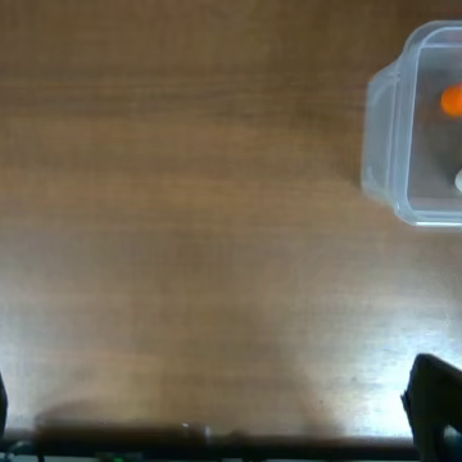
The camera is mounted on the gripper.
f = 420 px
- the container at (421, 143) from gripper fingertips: 356mm
